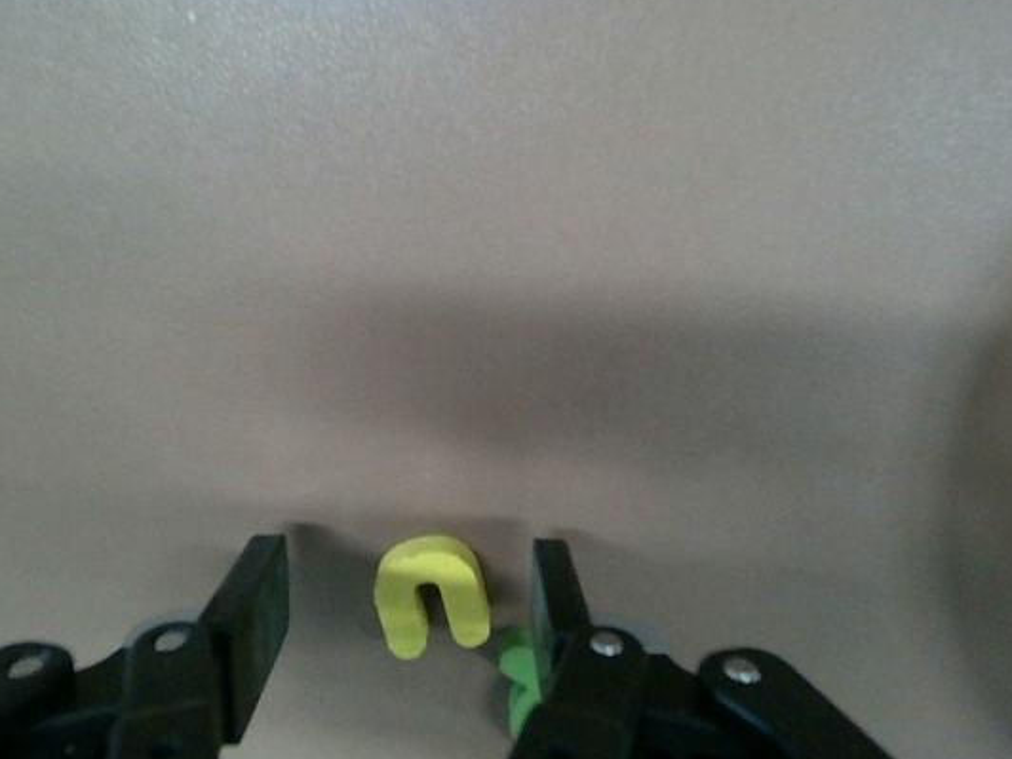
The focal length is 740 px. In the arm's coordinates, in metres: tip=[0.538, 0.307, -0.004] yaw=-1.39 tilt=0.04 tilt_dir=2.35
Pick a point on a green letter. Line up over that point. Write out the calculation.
Green letter: pixel (518, 680)
Where the gripper would land: (412, 579)
Offset right in the picture ≈ 0.023 m
Offset up in the picture ≈ -0.021 m
Picture right, in the arm's axes = (cos(yaw), sin(yaw)) = (cos(-1.39), sin(-1.39)) = (0.180, -0.984)
Picture up, in the arm's axes = (-sin(yaw), cos(yaw)) = (0.984, 0.180)
Move = offset right × picture right + offset up × picture up = 0.023 × (0.180, -0.984) + (-0.021) × (0.984, 0.180) = (-0.017, -0.026) m
New position = tip + move = (0.538, 0.307) + (-0.017, -0.026) = (0.521, 0.281) m
Length of the move = √((-0.017)² + (-0.026)²) = 0.031 m
Already lined up (within 0.02 m)? 0.031 ≥ 0.02, so no
